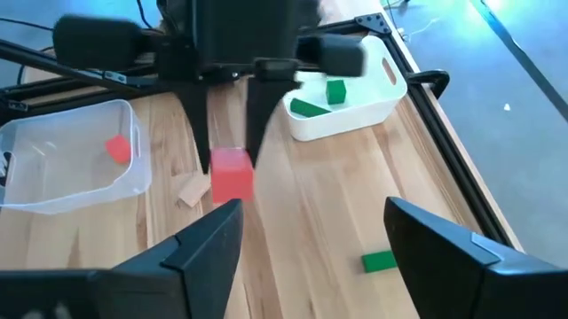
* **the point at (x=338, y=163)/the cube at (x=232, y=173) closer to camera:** cube at (x=232, y=173)
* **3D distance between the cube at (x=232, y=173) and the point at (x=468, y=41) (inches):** 81.2
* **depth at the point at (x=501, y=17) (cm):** 184.5
